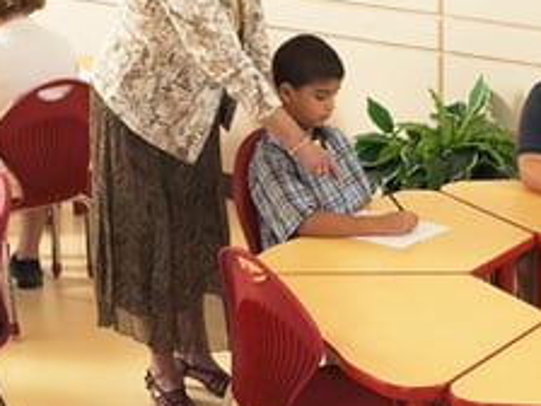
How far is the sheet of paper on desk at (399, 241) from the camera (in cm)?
430.1
